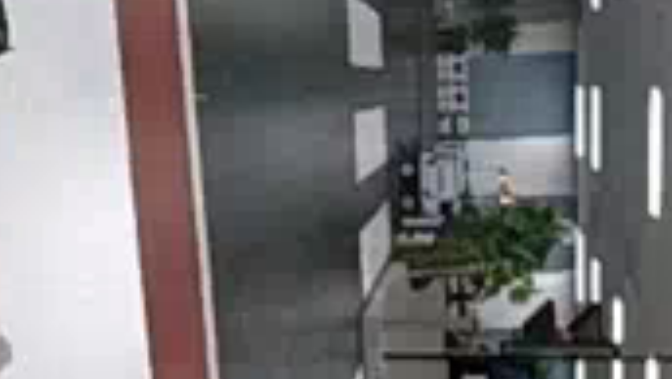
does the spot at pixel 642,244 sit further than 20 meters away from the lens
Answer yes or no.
no
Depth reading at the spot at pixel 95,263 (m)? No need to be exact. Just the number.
0.5
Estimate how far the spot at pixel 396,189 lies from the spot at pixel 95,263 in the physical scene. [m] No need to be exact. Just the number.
8.8
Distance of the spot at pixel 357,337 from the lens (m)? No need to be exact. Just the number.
6.4
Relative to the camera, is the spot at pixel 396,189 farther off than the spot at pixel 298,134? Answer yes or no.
yes
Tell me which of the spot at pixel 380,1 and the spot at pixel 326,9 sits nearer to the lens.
spot at pixel 326,9
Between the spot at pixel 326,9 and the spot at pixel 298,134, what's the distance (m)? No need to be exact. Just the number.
1.3
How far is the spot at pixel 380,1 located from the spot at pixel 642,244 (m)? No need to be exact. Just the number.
3.8
